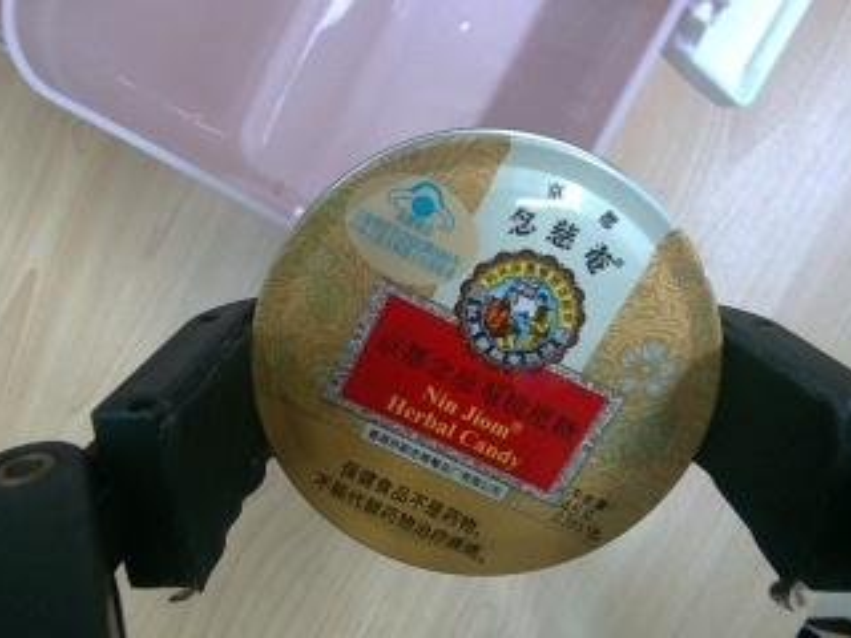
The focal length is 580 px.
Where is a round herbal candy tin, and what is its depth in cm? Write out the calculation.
Pixel: (487, 322)
Endpoints: (253, 352), (719, 352)
Size in the image = 719 − 253 = 466 px
Actual size ≈ 6.9 cm
Depth = focal length × actual size / size in the image = 580 × 6.9 / 466 = 8.6 cm
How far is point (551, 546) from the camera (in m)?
0.092
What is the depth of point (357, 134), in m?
0.266
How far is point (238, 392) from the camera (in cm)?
8.3
